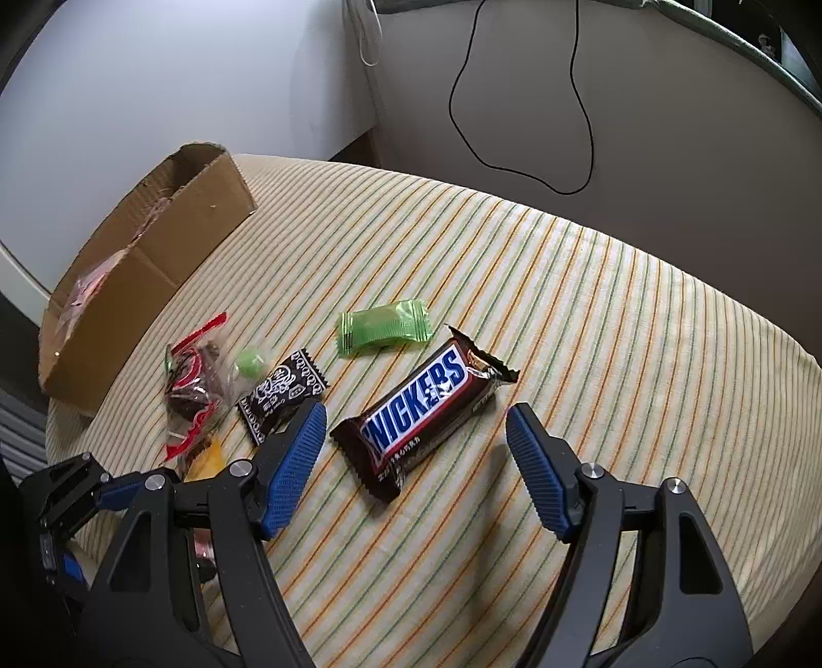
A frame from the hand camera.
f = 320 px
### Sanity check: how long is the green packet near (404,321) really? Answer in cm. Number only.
4.7

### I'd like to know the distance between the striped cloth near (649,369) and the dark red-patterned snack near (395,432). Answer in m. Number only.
0.123

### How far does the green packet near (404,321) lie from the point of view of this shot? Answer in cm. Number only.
15.2

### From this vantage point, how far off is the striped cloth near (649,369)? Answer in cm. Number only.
12.3

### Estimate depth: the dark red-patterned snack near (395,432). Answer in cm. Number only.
11.4

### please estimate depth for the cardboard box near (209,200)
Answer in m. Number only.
0.192

